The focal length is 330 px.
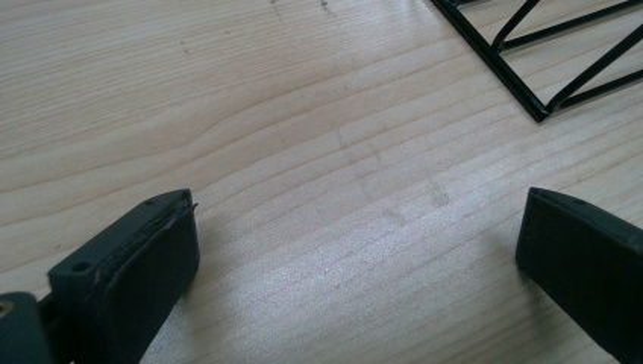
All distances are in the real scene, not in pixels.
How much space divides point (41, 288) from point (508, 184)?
153 mm

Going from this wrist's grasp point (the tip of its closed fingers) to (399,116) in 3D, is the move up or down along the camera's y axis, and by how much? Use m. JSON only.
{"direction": "up", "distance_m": 0.033}

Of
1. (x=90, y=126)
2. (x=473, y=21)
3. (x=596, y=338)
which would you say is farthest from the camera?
(x=473, y=21)

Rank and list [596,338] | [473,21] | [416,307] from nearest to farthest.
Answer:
[596,338]
[416,307]
[473,21]

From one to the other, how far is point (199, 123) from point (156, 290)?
0.072 metres

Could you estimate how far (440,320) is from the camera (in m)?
0.095

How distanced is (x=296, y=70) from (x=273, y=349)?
102 millimetres

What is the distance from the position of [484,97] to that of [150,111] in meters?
0.130

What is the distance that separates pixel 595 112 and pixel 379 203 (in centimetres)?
9.2

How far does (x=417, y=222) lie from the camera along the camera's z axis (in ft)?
0.352

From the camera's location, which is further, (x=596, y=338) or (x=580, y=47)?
(x=580, y=47)

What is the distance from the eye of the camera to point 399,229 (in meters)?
0.106

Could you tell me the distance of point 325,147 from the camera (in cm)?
11.9

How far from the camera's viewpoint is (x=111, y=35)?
144mm

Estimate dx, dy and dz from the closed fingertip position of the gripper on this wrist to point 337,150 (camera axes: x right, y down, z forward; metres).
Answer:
(-0.004, -0.019, 0.005)

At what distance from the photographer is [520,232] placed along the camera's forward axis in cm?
8.6

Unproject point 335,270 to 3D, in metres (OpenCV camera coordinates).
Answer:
(0.004, 0.027, 0.101)

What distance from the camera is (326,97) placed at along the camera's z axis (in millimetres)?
129

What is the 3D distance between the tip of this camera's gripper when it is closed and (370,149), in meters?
0.022

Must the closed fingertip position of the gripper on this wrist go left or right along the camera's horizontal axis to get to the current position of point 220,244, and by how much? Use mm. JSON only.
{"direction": "left", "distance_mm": 42}

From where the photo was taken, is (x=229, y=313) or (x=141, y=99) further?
(x=141, y=99)

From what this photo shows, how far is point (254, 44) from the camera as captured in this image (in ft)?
0.462

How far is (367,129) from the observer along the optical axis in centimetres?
12.2

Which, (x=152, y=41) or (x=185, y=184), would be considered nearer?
(x=185, y=184)

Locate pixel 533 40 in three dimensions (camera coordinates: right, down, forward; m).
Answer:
(0.089, -0.060, 0.138)

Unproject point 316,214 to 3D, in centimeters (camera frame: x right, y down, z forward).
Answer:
(-0.2, 1.1, 10.9)
